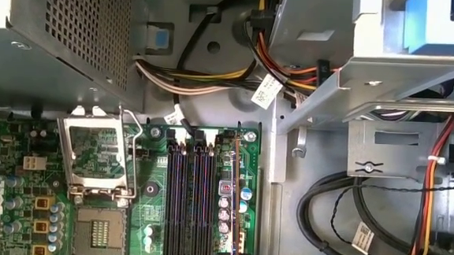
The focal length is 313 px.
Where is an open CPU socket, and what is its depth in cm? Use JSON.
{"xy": [98, 234], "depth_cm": 23.8}
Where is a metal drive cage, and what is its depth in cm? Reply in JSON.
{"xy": [355, 45], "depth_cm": 8.8}
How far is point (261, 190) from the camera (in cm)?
24.2
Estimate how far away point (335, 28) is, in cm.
16.7
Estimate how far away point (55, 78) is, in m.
0.15
